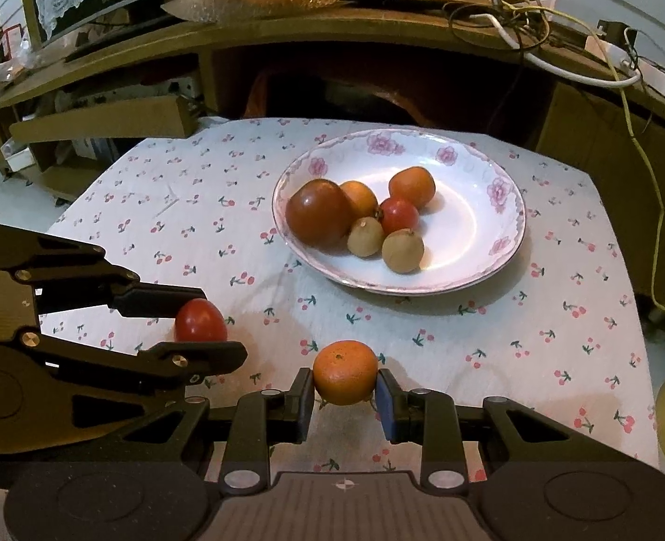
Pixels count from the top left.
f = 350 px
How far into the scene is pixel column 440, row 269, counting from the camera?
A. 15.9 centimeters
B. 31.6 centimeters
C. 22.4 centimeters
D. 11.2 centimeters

C

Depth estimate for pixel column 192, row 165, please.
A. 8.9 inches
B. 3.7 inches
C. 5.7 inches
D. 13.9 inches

D

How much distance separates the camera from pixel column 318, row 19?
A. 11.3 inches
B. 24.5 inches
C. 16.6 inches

A

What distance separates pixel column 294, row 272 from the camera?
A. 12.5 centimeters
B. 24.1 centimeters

B

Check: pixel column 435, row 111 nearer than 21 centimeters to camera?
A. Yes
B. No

B

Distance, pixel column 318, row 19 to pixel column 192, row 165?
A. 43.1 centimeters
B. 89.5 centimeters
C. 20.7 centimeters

C

